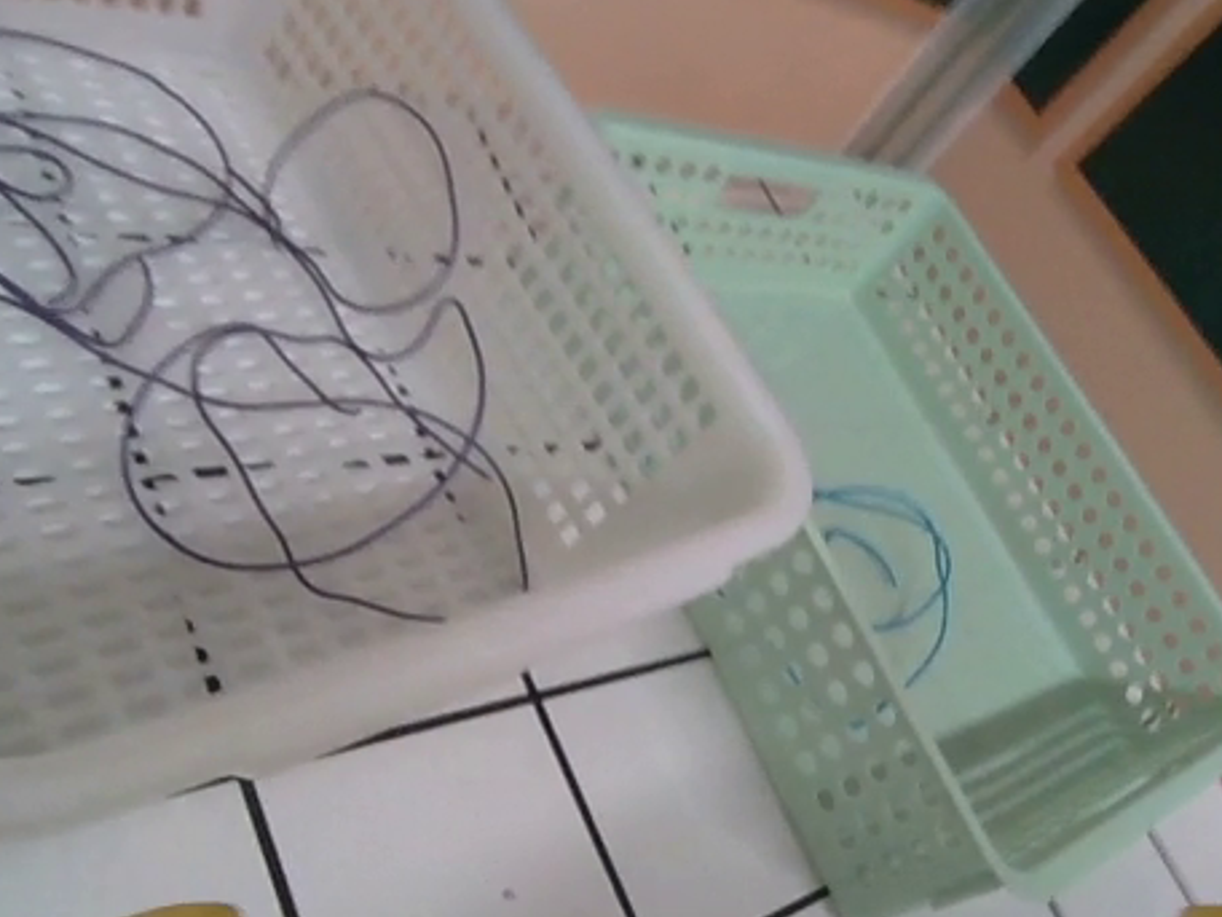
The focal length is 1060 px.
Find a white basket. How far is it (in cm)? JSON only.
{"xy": [617, 376], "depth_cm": 36.1}
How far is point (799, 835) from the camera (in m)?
0.393
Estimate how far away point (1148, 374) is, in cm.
64.7
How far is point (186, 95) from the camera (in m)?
0.406
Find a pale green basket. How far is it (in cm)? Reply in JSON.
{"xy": [1102, 481], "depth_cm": 53.8}
